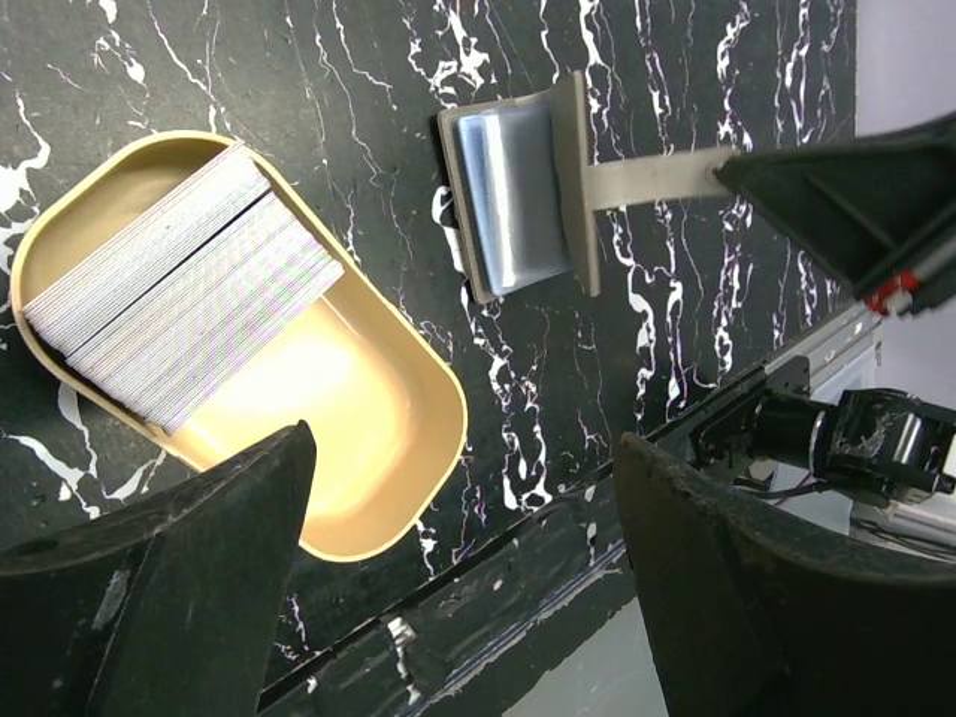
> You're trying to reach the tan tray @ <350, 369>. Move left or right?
Left, judging by the image.
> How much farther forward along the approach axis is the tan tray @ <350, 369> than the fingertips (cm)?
Something like 10.0 cm.
